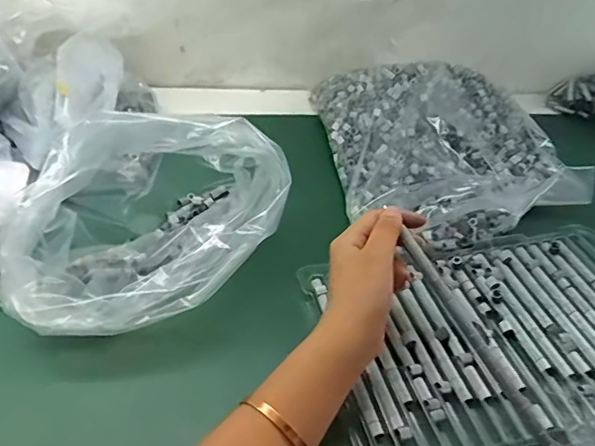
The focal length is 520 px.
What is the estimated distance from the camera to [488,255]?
48.8 centimetres

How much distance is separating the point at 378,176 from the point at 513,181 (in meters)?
0.14

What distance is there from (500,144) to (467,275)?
8.24 inches

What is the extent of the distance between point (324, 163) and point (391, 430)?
0.33 m

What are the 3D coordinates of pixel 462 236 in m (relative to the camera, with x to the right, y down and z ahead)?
(0.163, 0.013, 0.511)

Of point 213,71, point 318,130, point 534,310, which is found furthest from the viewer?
point 213,71

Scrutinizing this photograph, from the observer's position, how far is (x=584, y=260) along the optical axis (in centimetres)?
50.0

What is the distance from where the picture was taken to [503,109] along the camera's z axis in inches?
25.37

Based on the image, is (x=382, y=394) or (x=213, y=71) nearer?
(x=382, y=394)

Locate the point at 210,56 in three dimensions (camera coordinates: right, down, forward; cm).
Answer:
(-11.8, -22.6, 70.3)

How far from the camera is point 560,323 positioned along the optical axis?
434mm

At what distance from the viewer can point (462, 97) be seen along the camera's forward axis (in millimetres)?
656

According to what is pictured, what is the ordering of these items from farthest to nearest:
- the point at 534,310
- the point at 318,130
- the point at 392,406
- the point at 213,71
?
the point at 213,71 > the point at 318,130 > the point at 534,310 > the point at 392,406

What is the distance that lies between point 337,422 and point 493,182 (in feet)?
0.98

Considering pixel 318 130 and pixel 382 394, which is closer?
pixel 382 394

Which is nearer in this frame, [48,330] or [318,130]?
[48,330]

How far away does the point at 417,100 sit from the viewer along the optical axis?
63.9 cm

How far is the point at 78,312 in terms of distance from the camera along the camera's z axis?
0.37 meters

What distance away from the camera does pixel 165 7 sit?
25.44 inches

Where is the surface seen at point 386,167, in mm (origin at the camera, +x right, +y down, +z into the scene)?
(99, -61, 577)

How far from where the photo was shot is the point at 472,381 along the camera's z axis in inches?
15.18

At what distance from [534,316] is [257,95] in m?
0.46

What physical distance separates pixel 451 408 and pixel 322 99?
0.41 metres
